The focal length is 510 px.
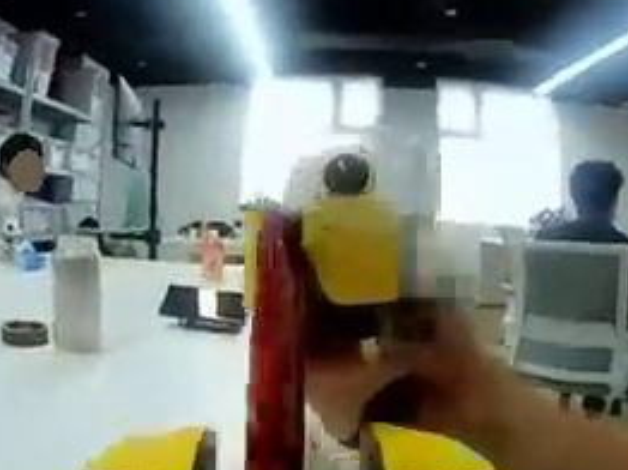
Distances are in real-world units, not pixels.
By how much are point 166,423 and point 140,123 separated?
2054 millimetres

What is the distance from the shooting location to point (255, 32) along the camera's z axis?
14.525ft

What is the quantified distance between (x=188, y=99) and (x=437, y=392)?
18.069 feet

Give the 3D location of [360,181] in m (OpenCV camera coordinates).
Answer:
(0.023, -0.026, 0.246)

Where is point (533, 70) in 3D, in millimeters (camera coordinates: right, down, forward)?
(2351, -1713, 4832)

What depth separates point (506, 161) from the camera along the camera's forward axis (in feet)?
16.399

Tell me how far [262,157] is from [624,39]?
379.4cm

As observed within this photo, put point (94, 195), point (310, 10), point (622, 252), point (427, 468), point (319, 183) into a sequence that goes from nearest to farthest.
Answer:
point (427, 468) < point (319, 183) < point (622, 252) < point (310, 10) < point (94, 195)

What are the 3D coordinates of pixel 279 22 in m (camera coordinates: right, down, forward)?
(-0.309, -1.881, 4.224)

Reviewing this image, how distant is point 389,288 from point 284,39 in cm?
490.6

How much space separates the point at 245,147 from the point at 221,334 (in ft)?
14.895

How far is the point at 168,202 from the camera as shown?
5.177 m

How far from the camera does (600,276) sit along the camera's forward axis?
4.822 feet

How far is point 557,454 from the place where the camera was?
0.821 feet

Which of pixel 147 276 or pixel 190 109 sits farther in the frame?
pixel 190 109

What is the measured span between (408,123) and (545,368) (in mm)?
3907

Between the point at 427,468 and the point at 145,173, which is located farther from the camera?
the point at 145,173

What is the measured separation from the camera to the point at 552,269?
1604 millimetres

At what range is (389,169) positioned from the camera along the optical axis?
0.248 metres

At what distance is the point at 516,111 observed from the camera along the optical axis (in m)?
5.030

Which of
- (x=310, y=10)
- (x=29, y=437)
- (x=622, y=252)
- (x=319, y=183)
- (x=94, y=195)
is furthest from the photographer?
(x=94, y=195)

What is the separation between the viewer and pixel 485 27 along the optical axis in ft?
13.398

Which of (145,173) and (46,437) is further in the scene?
(145,173)
